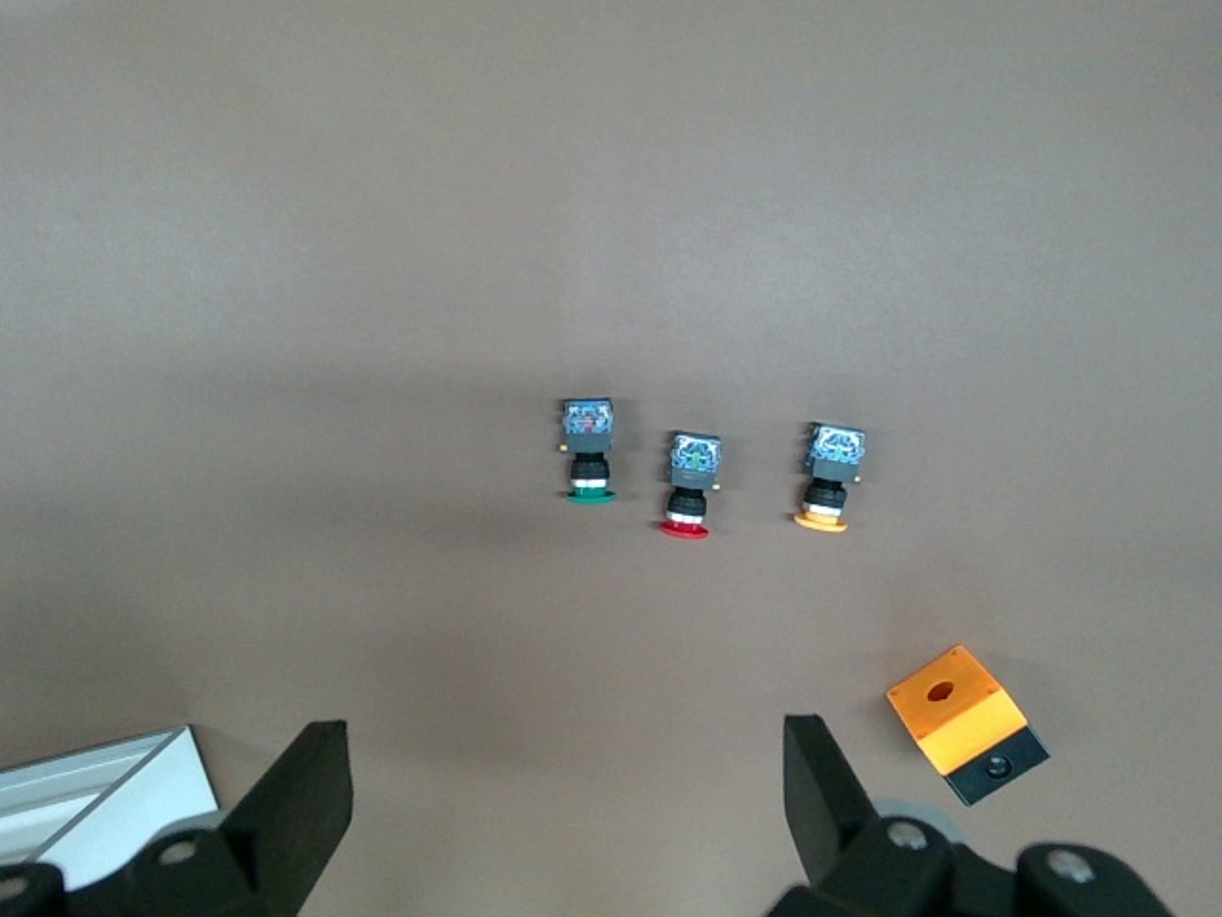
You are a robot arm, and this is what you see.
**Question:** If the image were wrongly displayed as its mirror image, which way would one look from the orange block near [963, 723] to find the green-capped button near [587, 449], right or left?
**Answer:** right

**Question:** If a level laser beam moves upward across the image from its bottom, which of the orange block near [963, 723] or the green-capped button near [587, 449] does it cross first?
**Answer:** the orange block

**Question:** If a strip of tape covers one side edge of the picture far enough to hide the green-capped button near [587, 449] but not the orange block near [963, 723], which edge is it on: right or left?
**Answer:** left

